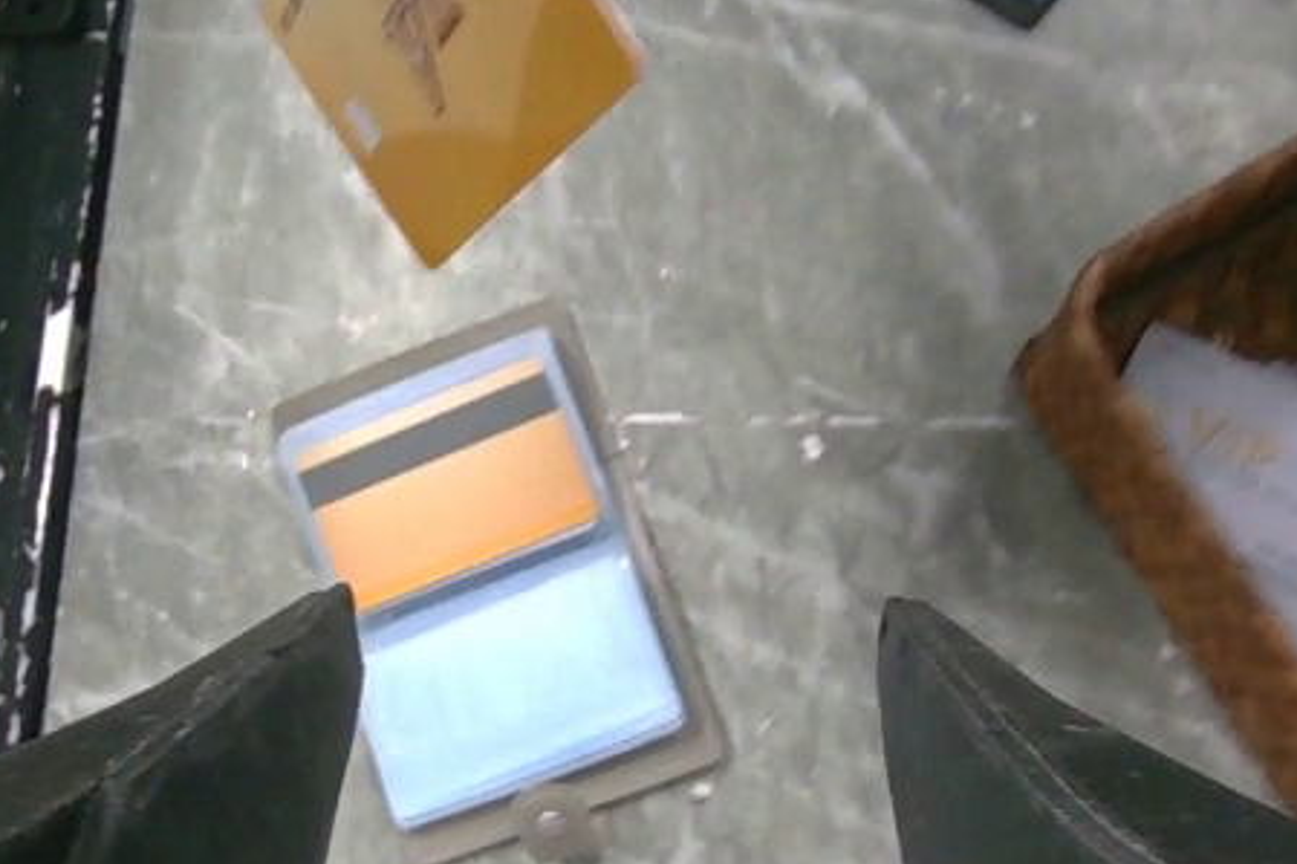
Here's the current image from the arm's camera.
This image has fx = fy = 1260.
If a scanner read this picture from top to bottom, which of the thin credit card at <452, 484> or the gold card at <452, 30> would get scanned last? the thin credit card
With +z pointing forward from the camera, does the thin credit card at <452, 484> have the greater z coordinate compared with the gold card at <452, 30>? yes
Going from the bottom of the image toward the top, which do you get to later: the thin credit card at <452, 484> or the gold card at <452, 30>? the gold card
